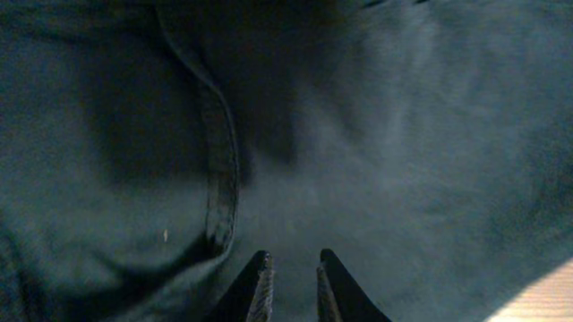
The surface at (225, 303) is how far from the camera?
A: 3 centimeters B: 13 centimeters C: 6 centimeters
C
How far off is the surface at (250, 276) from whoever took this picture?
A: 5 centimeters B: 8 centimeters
B
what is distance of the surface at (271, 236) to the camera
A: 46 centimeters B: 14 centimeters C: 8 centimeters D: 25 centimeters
B
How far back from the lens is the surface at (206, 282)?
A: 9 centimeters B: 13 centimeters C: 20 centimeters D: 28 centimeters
B
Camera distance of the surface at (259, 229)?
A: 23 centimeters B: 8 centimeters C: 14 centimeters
C
